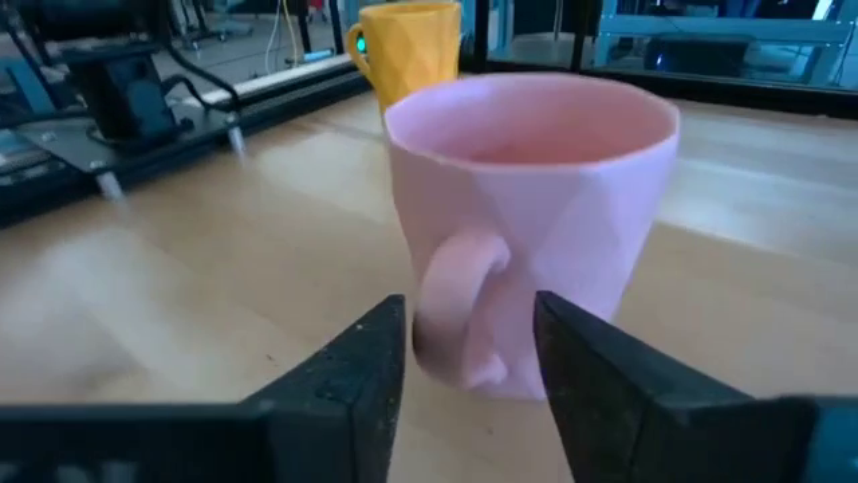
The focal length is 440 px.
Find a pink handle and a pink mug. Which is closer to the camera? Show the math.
Pink handle: pixel (472, 255), depth ≈ 9.9 cm
Pink mug: pixel (534, 153), depth ≈ 15.8 cm
Comparison: 9.9 < 15.8
Closer to the camera: pink handle
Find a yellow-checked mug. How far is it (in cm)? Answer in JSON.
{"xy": [409, 28], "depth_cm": 34.8}
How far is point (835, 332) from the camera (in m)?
0.178
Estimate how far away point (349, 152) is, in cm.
37.3
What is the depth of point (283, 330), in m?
0.200
